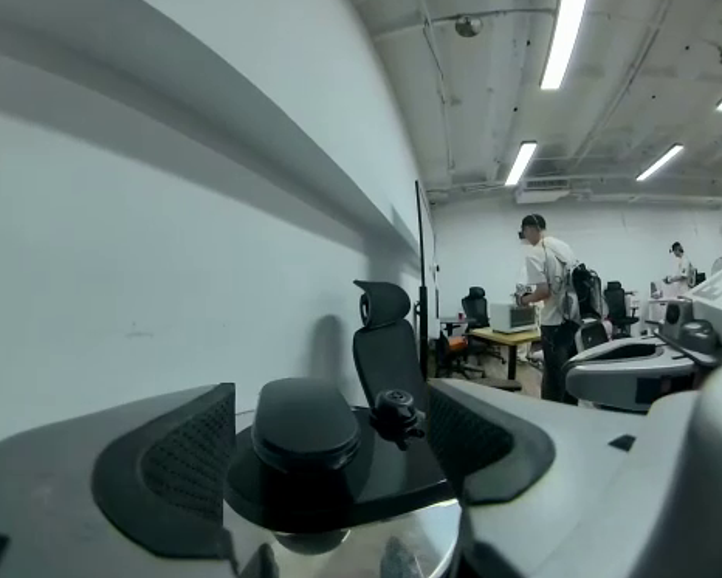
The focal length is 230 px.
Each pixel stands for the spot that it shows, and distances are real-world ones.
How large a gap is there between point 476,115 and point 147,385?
11.699ft

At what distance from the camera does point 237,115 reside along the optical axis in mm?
361

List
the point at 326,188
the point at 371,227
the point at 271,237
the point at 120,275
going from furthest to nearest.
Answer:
the point at 371,227, the point at 326,188, the point at 271,237, the point at 120,275

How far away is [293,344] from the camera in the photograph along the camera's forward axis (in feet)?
2.150

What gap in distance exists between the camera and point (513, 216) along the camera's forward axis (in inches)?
161.64

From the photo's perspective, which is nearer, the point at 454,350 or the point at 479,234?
the point at 454,350

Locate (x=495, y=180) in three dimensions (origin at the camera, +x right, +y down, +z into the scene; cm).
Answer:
(252.7, -195.0, 384.6)

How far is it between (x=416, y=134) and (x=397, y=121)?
3.360ft

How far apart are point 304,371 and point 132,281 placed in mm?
540

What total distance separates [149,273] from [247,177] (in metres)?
0.329

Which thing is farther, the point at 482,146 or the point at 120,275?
the point at 482,146

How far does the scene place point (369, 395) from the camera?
615mm

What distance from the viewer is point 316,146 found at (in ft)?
1.659

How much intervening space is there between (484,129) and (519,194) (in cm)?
178.5

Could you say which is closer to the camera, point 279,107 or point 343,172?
point 279,107

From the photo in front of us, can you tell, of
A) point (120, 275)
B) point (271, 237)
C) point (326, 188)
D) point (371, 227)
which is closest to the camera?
point (120, 275)

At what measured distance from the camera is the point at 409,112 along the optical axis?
2.182 metres

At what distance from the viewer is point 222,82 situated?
27.1 centimetres

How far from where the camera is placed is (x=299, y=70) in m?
0.415

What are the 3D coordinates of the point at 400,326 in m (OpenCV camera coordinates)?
(0.160, 0.150, 0.946)

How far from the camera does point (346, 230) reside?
1.036 metres

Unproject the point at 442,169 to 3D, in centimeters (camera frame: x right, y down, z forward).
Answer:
(133.7, -187.6, 342.1)

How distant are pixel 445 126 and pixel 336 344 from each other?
9.338 ft
